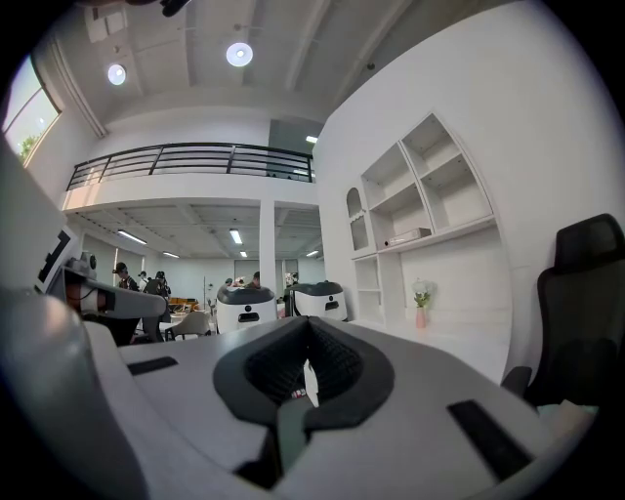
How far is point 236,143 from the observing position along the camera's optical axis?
2766mm

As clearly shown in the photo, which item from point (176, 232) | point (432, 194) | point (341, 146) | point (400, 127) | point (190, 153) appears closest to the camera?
point (432, 194)

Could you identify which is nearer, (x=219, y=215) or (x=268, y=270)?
(x=268, y=270)

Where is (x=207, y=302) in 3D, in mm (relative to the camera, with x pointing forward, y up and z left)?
(5075, -2327, 4219)

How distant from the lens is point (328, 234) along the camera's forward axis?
223.7 centimetres

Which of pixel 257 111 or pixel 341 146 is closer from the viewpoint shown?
pixel 341 146

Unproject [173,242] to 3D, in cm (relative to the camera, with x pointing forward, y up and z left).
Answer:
(411.2, 8.9, 488.6)

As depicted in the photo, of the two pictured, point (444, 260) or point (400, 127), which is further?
point (400, 127)

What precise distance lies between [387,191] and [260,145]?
319.4cm

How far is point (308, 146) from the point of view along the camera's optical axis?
13.996 ft

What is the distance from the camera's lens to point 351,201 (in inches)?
49.14

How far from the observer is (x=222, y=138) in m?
2.67

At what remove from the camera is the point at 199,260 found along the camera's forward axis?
17.499 feet

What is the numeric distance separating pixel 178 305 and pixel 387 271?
6.78m

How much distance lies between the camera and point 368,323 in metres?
0.98

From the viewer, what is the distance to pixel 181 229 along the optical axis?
329.5cm

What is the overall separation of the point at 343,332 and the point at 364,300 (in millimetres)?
1236

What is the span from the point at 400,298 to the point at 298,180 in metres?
2.57

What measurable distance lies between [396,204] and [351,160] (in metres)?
1.02

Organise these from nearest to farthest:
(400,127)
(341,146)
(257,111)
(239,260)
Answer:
(400,127), (341,146), (257,111), (239,260)

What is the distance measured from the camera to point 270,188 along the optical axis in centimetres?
232.2

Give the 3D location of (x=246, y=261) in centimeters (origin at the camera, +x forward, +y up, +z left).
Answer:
(585.7, -67.0, 269.8)

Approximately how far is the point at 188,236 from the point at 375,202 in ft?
16.85
